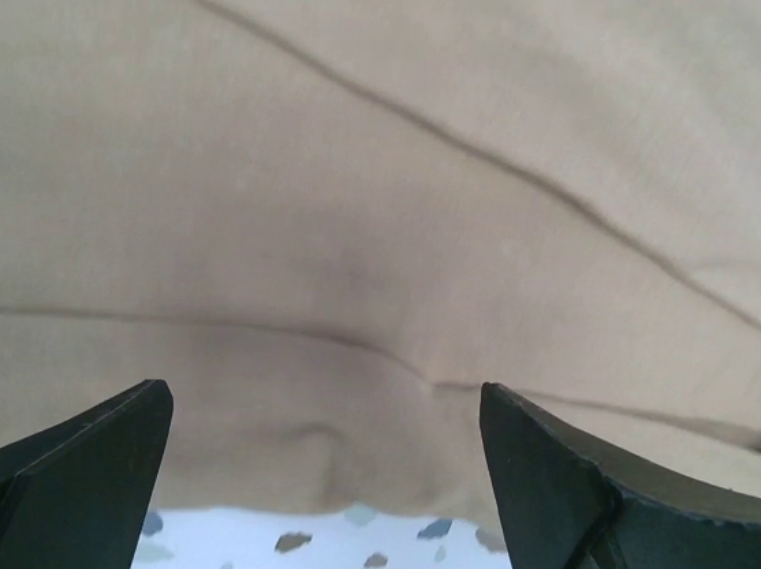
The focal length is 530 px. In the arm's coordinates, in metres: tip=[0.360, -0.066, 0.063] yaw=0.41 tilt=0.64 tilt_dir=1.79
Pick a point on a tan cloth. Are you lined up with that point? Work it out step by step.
Tan cloth: at (327, 202)
Spot straight below the gripper: (309, 340)
Gap right in the image ≈ 0.007 m
Gap up in the image ≈ 0.051 m
Image right, in the arm's axes = (cos(yaw), sin(yaw)) = (cos(0.41), sin(0.41)) = (0.917, 0.399)
Image up, in the arm's axes = (-sin(yaw), cos(yaw)) = (-0.399, 0.917)
Move = gap right × image right + gap up × image up = 0.007 × (0.917, 0.399) + 0.051 × (-0.399, 0.917) = (-0.014, 0.050) m
Target = tip + move = (0.360, -0.066) + (-0.014, 0.050) = (0.346, -0.016) m
Length of the move = √((-0.014)² + 0.050²) = 0.052 m
Lined up (within 0.02 m)? 0.052 ≥ 0.02, so no
